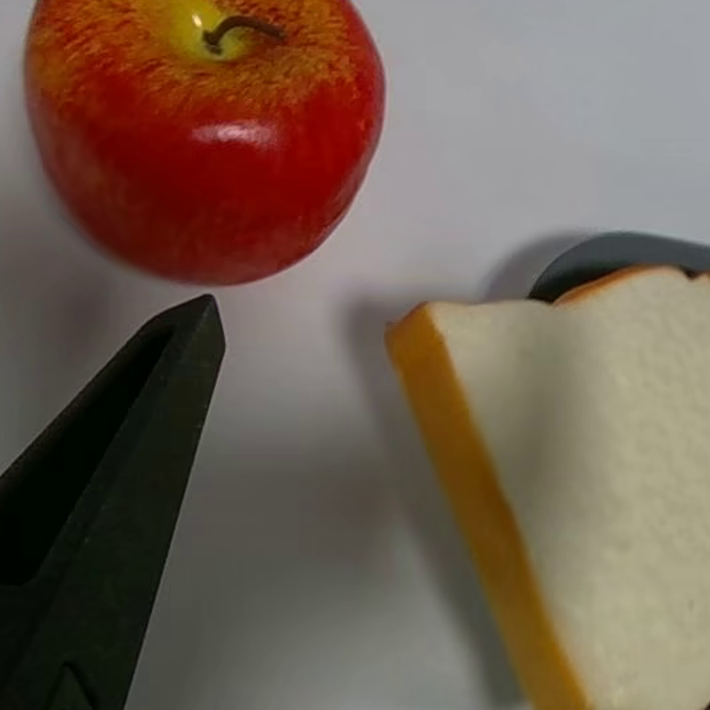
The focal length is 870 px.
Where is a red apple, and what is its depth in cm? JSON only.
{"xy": [205, 79], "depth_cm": 17.6}
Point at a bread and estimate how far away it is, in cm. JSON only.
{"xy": [637, 449], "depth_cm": 21.2}
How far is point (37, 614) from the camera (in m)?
0.070
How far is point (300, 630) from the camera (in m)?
0.213
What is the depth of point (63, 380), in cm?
21.3
